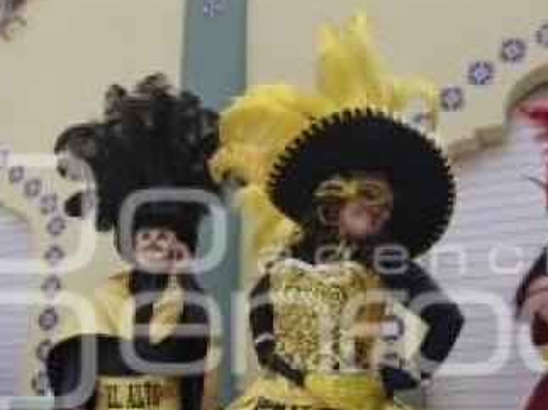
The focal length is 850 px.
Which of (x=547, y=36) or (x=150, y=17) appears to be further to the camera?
(x=150, y=17)

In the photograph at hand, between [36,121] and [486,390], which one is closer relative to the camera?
[486,390]

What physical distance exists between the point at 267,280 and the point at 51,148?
4.19 m

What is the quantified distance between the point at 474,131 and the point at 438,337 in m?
2.53

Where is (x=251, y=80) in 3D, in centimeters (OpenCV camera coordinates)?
(-15, -88, 619)

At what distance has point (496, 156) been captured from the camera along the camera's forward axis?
5362 mm

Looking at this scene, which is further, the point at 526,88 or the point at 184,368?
the point at 526,88

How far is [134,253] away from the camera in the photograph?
4135 mm

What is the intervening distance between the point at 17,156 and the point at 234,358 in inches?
109

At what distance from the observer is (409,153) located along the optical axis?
3138 millimetres

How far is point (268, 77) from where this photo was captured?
6154mm

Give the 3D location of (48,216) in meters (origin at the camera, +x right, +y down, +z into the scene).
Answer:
(-1.73, 0.09, 6.63)

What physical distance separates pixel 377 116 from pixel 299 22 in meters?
3.26

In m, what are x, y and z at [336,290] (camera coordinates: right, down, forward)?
(0.22, 0.30, 2.97)

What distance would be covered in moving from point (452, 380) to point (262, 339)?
7.51ft

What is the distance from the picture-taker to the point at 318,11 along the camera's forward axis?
613cm

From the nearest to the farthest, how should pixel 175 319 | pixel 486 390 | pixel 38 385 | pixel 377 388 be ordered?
pixel 377 388 → pixel 175 319 → pixel 486 390 → pixel 38 385

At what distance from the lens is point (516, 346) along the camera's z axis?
4912mm

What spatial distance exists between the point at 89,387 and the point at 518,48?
325 centimetres

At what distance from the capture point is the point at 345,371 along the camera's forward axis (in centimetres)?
279

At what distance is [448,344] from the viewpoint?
3033mm

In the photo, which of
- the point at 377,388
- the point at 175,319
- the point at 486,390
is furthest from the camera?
the point at 486,390

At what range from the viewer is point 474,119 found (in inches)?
209
